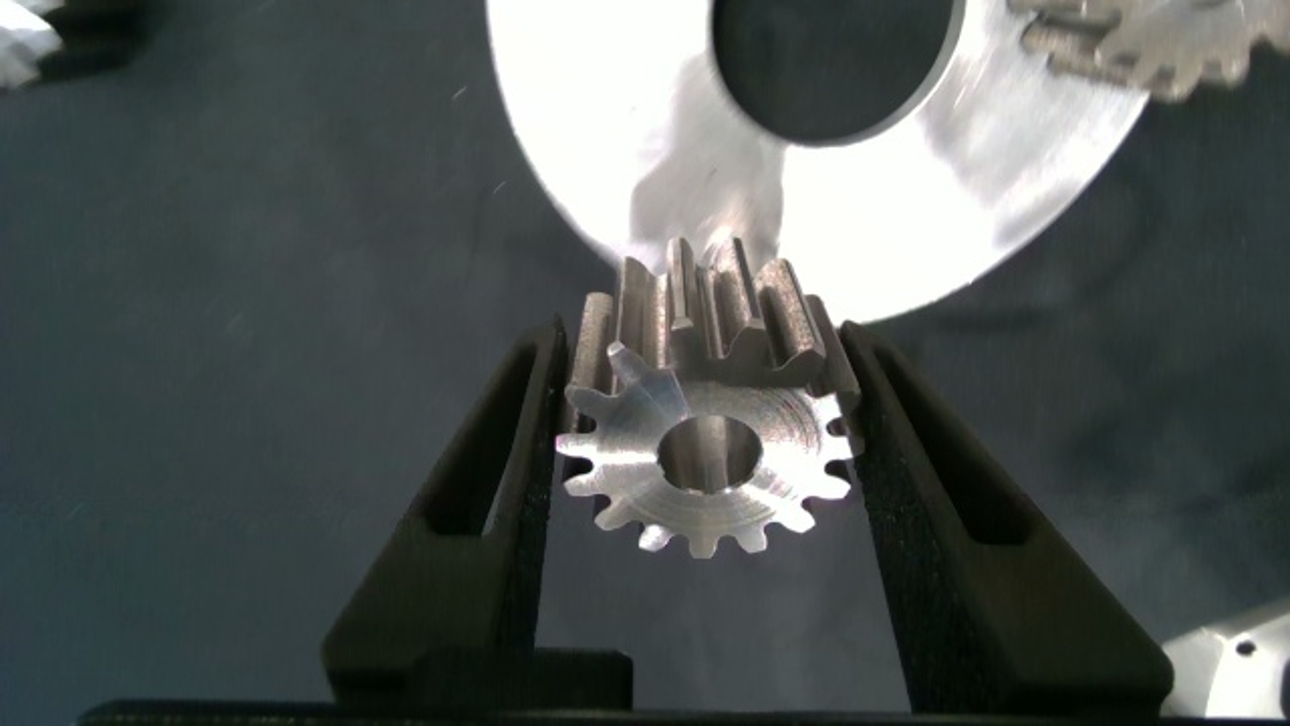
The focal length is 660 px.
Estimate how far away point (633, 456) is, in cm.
10.4
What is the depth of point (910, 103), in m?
0.141
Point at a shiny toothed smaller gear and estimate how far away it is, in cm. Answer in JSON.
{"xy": [740, 442], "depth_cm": 10.7}
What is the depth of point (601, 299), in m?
0.113
